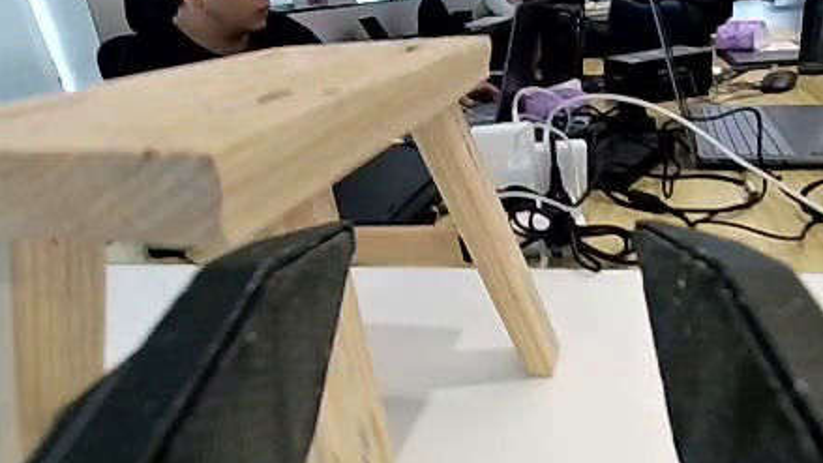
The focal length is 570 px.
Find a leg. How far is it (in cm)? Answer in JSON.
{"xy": [445, 139], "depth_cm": 29.6}
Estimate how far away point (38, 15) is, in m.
1.503
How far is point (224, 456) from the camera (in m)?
0.061
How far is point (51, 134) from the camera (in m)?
0.146
